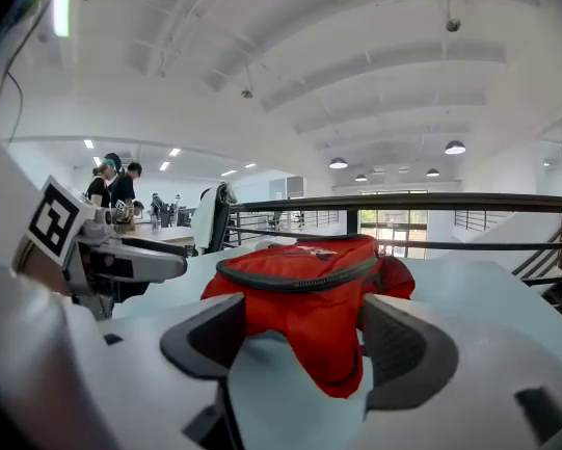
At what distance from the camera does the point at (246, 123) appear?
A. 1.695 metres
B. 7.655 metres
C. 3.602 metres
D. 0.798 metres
C
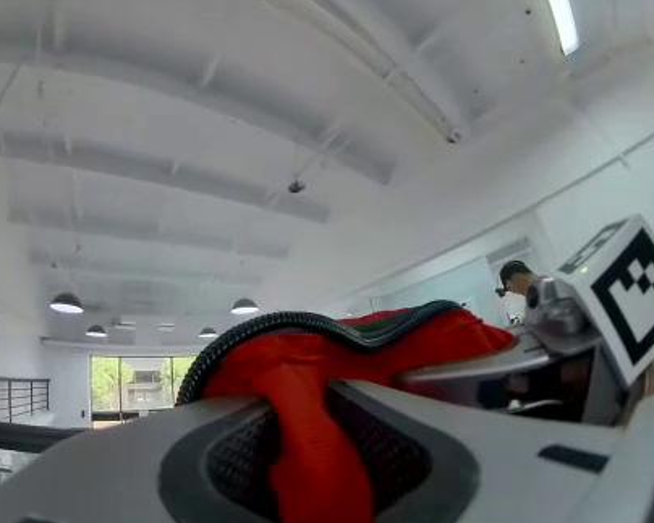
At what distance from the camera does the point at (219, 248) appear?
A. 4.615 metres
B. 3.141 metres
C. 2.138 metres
A
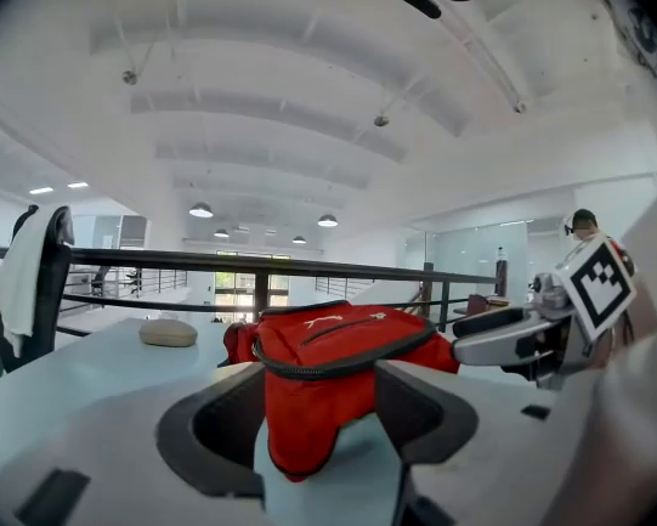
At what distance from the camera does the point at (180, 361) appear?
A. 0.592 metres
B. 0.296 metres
B
